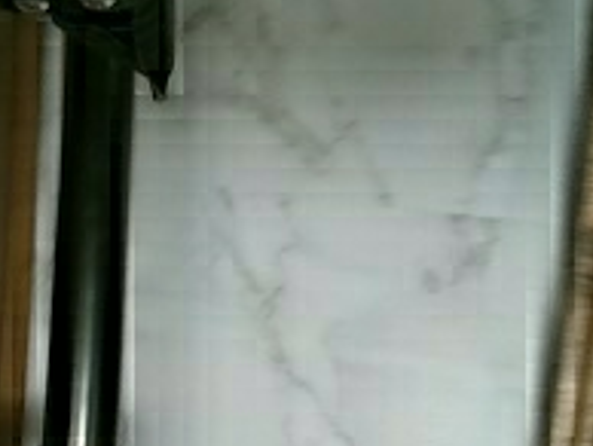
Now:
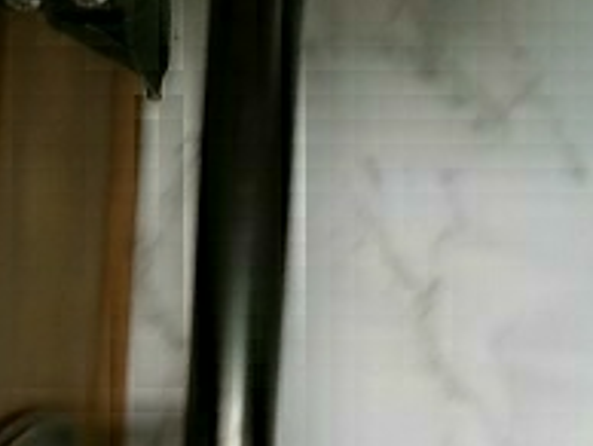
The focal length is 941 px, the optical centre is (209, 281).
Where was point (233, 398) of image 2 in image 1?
[83, 371]
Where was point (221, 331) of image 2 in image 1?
[71, 323]
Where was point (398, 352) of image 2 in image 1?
[247, 349]
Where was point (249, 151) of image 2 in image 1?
[92, 183]
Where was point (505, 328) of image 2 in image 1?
[332, 327]
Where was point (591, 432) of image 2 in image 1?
[400, 411]
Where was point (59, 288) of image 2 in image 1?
out of view
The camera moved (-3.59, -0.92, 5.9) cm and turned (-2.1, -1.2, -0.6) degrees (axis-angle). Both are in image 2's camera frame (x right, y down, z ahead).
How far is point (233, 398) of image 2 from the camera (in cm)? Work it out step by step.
Match in image 1: (83, 371)
Lens distortion: small
Corrected for the turn = (83, 371) rotated by (2.1, 1.2, 0.6) degrees = (103, 335)
Disparity in x = 103 - 233 = -130 px
Pixels from centre = 103 - 209 = -106 px
Depth = (focal length · move right - pixels from centre · move ahead) / disparity = (941 · (-3.59) - (-106) · 5.9) / (-130) = (-3378.19 - (-625.4)) / (-130) = -2752.79 / (-130) = 21.2 cm
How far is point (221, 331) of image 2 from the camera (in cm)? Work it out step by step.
Match in image 1: (71, 323)
Lens distortion: small
Corrected for the turn = (71, 323) rotated by (2.1, 1.2, 0.6) degrees = (91, 287)
Disparity in x = 91 - 221 = -130 px
Pixels from centre = 91 - 209 = -118 px
Depth = (focal length · move right - pixels from centre · move ahead) / disparity = (941 · (-3.59) - (-118) · 5.9) / (-130) = (-3378.19 - (-696.2)) / (-130) = -2681.99 / (-130) = 20.6 cm
